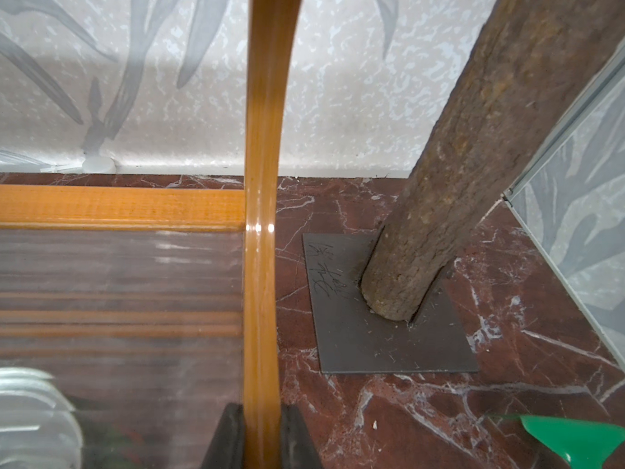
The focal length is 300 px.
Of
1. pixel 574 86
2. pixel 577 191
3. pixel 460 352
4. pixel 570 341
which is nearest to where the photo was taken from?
pixel 574 86

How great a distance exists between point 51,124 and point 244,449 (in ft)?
1.451

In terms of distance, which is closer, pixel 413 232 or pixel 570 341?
pixel 413 232

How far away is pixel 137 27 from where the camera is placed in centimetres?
29.3

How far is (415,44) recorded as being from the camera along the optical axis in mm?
372

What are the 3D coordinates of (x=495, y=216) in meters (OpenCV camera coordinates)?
(0.227, -0.021, 0.439)

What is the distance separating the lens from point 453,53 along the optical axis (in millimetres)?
390

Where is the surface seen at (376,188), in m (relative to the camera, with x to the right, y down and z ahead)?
(0.080, -0.057, 0.429)

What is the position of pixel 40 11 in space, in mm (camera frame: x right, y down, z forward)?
(-268, -206, 263)

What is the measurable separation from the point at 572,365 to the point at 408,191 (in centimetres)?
24.0

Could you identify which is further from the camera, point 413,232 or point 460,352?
point 460,352

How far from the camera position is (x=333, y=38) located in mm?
347

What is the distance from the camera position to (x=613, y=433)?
0.820 ft

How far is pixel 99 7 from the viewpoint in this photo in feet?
0.898

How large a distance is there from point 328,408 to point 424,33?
1.219 ft

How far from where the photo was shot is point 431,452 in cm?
25.1

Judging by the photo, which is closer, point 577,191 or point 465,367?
point 465,367

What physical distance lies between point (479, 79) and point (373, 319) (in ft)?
0.659

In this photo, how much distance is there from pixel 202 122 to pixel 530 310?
16.48 inches

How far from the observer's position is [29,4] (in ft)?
0.843

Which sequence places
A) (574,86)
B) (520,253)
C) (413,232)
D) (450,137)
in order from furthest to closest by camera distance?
(520,253) → (413,232) → (450,137) → (574,86)

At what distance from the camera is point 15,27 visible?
10.44 inches

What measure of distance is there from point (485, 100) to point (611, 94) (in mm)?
355
